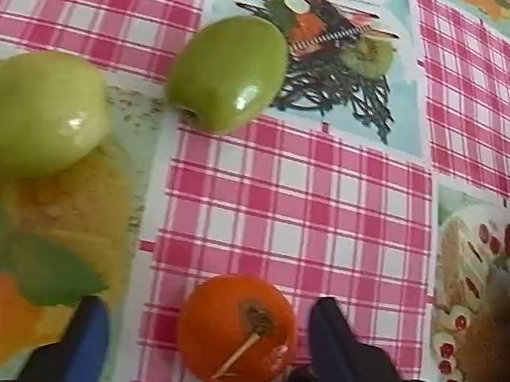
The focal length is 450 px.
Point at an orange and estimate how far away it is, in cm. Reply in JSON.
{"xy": [229, 315], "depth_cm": 12.3}
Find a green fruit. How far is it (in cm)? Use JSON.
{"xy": [33, 114], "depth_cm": 11.9}
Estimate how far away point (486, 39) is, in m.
0.248
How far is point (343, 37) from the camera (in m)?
0.206
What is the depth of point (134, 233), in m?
0.152
